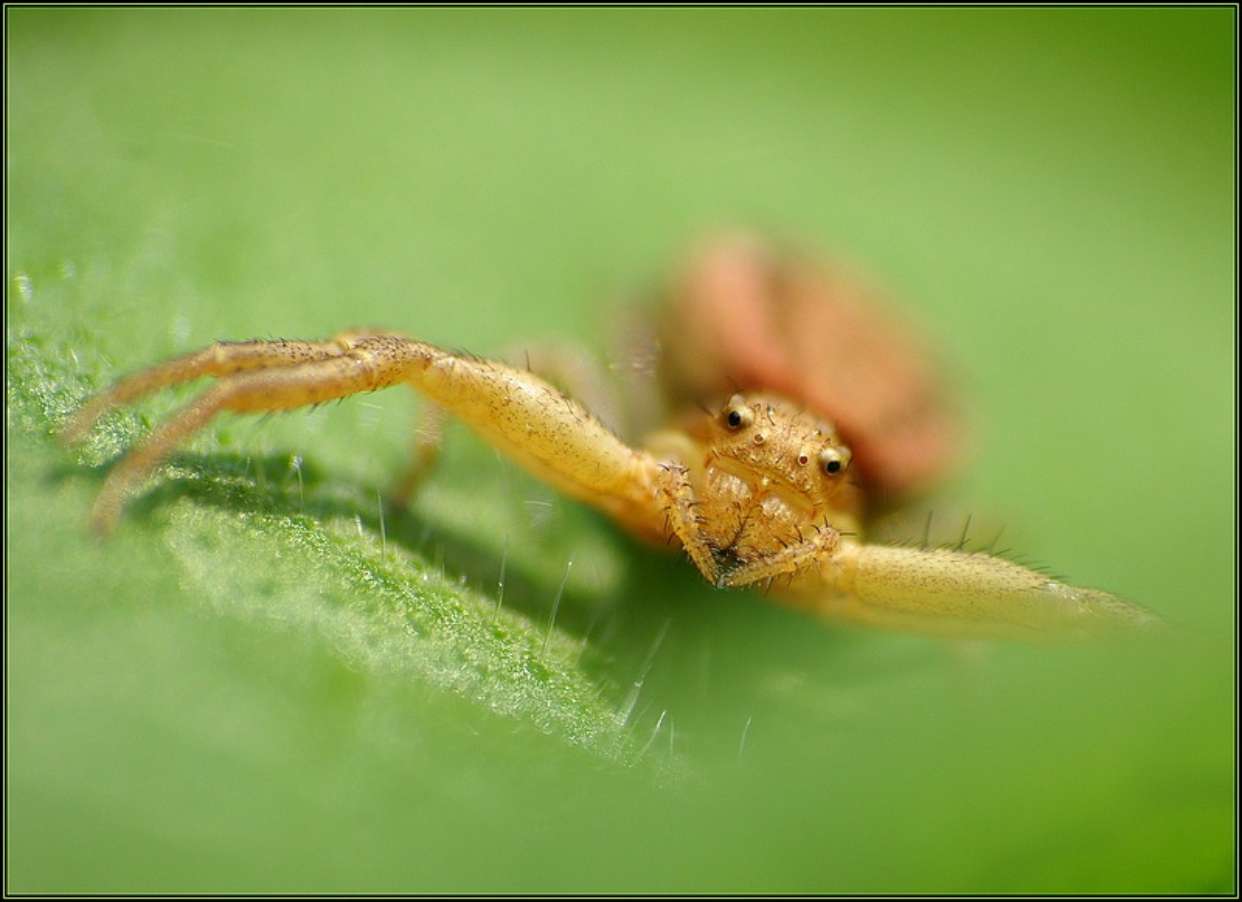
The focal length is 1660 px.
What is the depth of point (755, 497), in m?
0.017
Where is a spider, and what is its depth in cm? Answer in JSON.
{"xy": [669, 486], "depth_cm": 1.7}
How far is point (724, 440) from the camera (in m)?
0.018
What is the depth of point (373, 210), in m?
0.021
